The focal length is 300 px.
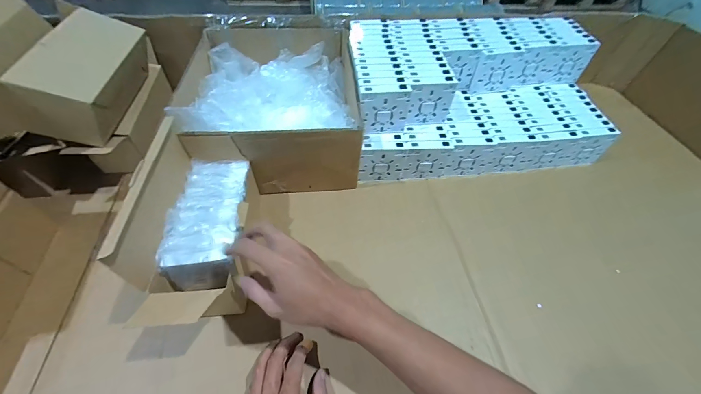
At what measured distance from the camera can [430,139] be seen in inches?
21.71

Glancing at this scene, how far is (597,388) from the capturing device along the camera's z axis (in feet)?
1.31

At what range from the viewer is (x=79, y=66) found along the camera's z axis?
0.43 m

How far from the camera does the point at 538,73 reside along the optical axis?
0.65 metres

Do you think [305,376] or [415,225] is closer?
[305,376]

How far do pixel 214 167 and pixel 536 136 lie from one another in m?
0.59

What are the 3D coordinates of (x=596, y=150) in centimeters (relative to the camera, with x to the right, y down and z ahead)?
(50.8, -9.6, 61.0)

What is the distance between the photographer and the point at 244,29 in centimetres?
61.9

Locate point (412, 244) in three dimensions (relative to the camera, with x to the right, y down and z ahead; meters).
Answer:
(0.107, 0.081, 0.506)

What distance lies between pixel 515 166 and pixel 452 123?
166 mm

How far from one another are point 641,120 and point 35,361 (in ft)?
4.26

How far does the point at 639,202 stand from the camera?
85.0 centimetres

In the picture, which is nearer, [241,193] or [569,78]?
[241,193]

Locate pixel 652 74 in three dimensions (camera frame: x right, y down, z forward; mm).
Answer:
(872, -355, 855)

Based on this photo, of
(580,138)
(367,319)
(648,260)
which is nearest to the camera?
(367,319)

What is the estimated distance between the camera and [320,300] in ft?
1.00

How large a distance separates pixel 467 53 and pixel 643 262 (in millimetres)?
869

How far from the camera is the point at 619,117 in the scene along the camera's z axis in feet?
2.71

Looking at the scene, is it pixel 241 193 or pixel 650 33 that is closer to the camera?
pixel 241 193

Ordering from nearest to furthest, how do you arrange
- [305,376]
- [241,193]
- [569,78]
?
[305,376], [241,193], [569,78]

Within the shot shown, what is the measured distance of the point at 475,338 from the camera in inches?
16.71

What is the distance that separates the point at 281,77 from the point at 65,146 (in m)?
0.36

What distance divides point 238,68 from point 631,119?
3.333 feet
